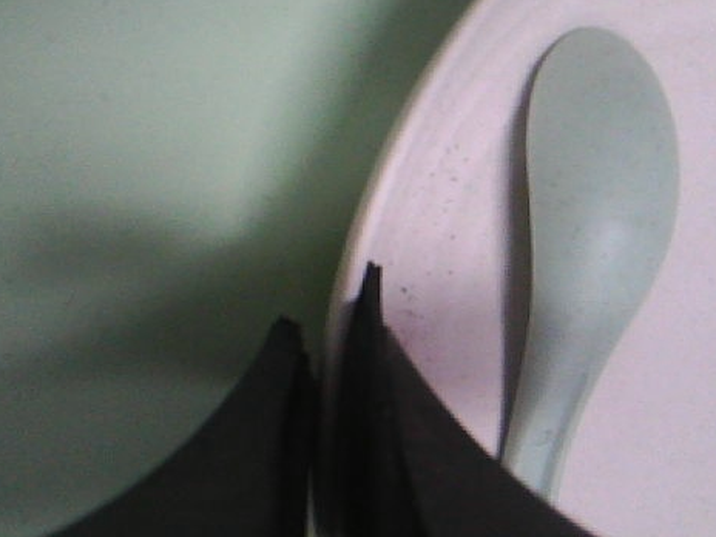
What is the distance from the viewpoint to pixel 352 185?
14.6 centimetres

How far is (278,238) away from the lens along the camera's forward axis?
138 millimetres

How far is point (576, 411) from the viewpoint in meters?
0.174

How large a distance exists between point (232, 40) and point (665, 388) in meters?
0.132

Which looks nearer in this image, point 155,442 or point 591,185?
point 155,442

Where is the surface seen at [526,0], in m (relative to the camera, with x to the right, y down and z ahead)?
(0.032, -0.051, 0.141)

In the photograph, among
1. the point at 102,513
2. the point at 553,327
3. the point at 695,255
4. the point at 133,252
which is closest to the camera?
the point at 102,513

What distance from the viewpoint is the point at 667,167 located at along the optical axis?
0.547 ft

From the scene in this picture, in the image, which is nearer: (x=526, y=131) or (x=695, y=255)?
(x=526, y=131)

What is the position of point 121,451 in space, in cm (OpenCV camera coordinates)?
(-3.8, 2.9, 12.5)

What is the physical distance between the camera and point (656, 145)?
16.4 centimetres

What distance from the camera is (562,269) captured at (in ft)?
0.531

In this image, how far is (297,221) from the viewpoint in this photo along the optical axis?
140 millimetres

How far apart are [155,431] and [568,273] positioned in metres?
0.089

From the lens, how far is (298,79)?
0.138m

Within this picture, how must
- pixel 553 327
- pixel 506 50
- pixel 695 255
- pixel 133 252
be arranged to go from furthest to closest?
1. pixel 695 255
2. pixel 553 327
3. pixel 506 50
4. pixel 133 252

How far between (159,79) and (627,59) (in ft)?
0.319

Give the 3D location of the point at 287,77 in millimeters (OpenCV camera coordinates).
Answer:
(-13, -35, 137)

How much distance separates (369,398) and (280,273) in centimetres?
4.4

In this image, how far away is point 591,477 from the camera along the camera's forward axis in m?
0.182

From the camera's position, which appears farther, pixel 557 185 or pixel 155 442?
pixel 557 185

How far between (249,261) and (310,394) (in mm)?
29

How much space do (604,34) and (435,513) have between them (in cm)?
11.8
